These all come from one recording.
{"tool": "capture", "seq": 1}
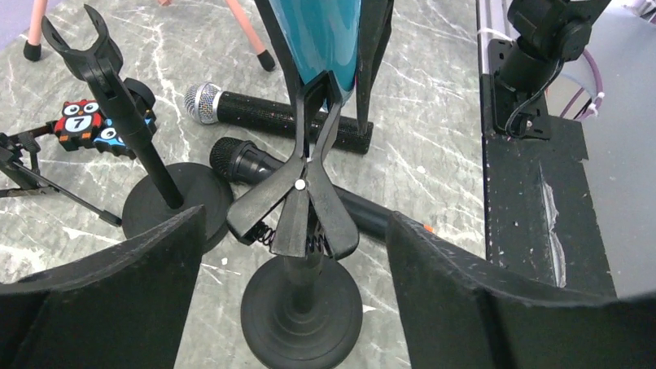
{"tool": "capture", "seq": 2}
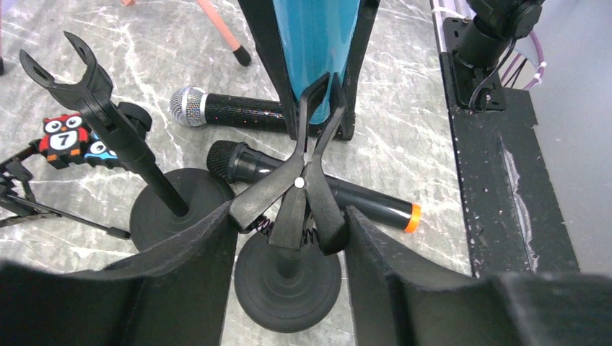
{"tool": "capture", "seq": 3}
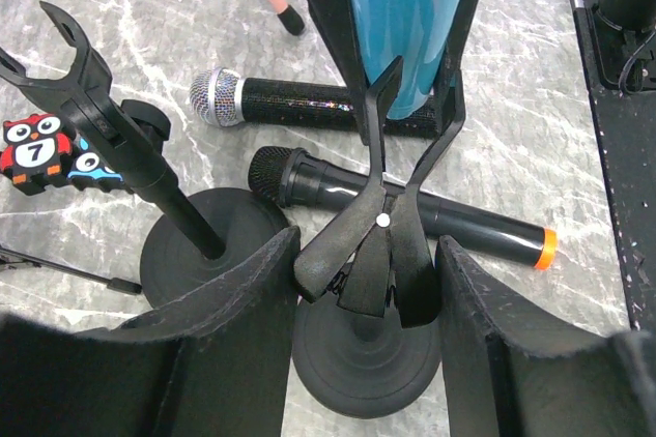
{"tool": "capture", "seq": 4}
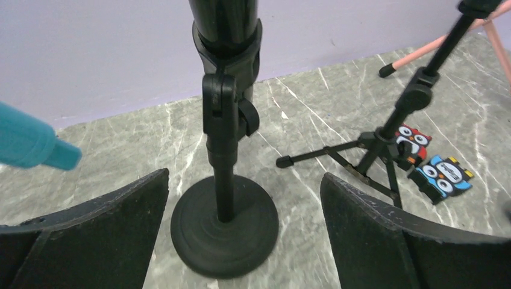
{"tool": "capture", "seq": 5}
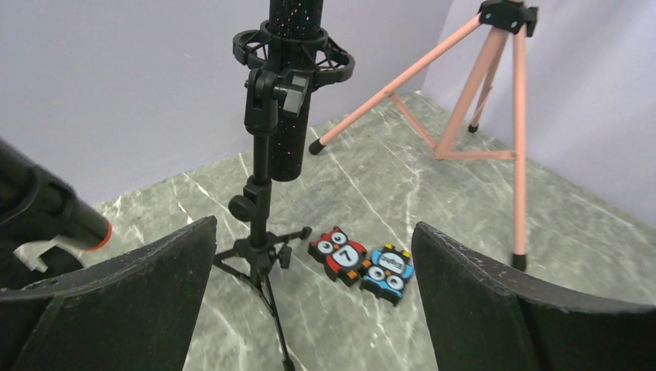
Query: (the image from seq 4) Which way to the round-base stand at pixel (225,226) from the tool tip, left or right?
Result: Left
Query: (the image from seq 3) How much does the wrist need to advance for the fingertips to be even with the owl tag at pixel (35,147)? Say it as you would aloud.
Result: Seven inches
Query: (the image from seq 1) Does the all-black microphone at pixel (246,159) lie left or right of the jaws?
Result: Left
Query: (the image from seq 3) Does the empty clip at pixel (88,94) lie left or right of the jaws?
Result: Left
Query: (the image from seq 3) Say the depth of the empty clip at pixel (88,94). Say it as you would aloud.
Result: Seven inches
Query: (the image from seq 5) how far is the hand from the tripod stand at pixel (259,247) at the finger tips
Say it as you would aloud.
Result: Seven inches
